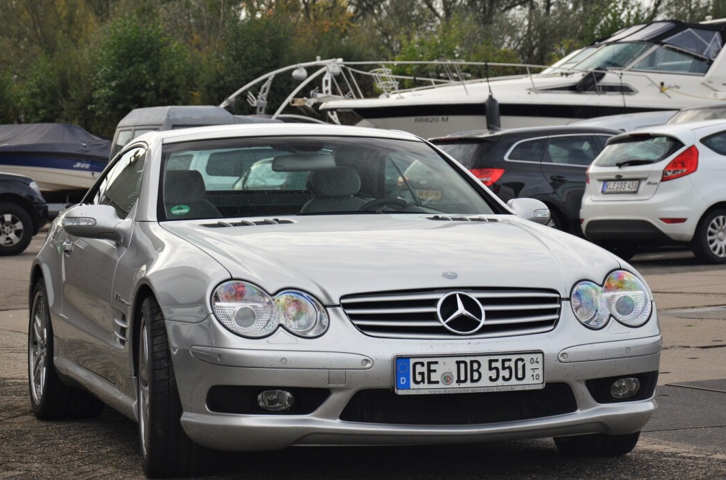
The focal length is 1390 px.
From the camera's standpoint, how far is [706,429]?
597 centimetres

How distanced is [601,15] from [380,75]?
43.6 ft

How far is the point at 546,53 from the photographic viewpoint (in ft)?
156

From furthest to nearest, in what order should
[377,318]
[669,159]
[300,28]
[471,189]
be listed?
1. [300,28]
2. [669,159]
3. [471,189]
4. [377,318]

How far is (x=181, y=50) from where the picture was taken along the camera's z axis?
4516 centimetres

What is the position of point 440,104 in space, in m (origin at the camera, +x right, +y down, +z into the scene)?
(1.47, -2.58, 26.38)

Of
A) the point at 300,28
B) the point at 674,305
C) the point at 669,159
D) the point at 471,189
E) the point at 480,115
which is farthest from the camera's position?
the point at 300,28

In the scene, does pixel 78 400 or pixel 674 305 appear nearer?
pixel 78 400

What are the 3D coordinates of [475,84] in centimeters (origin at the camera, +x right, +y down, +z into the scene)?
(221, -306, 2736)

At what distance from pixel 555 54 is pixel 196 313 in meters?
36.6

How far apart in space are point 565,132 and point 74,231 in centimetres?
1238

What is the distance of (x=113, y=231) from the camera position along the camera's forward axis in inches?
226

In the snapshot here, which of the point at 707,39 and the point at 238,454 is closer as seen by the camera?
the point at 238,454

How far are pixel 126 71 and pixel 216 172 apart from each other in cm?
3803

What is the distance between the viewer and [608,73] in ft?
86.1

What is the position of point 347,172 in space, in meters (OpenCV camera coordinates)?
(-0.07, -0.29, 6.02)

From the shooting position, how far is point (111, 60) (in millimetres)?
43152

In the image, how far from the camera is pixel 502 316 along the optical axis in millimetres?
4750

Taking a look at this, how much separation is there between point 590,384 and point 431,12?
45.9 meters

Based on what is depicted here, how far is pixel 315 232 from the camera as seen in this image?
5.30m

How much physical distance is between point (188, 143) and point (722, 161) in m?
10.3

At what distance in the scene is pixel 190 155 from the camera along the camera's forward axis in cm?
607

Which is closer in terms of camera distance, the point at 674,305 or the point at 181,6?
the point at 674,305
